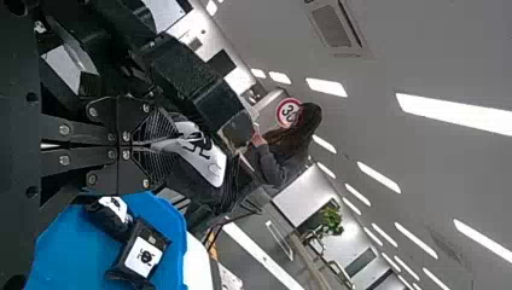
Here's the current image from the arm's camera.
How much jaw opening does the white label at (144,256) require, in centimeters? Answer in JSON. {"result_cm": 4.9}
